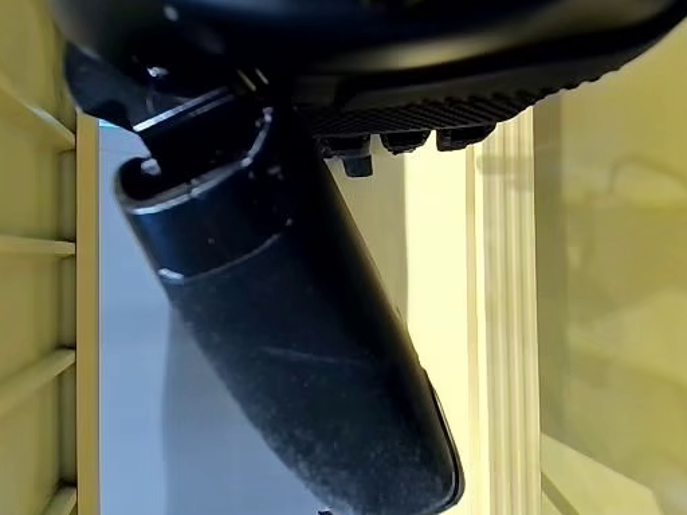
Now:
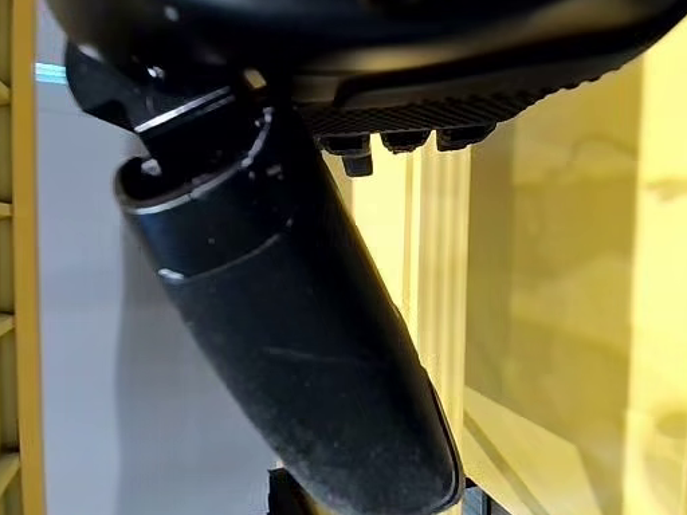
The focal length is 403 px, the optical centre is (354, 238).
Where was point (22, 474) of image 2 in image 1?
[78, 507]
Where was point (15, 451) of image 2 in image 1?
[73, 485]
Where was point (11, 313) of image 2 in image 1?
[73, 348]
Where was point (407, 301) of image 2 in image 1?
[469, 334]
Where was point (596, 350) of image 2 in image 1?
[669, 384]
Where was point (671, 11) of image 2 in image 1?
on the gripper
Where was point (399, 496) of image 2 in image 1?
on the gripper
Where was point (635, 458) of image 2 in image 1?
out of view
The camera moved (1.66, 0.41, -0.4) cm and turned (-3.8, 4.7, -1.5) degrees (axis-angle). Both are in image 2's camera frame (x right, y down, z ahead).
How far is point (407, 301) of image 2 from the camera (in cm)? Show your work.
Same point in image 1: (469, 334)
Lens distortion: small
Without the rotation = (469, 334) rotated by (3.8, -4.7, 1.5) degrees = (431, 307)
Parallax in x = 431 − 407 = 24 px
Pixels from centre = 431 − 354 = 77 px
Depth = (focal length × move right − pixels from centre × move ahead) / parallax = (403 × 1.66 − 77 × (-0.4)) / 24 = (668.98 − (-30.8)) / 24 = 699.78 / 24 = 29.2 cm
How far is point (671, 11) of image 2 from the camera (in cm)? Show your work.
Same point in image 1: it moves with the camera, so can't triangulate
Depth ≈ 5.8 cm
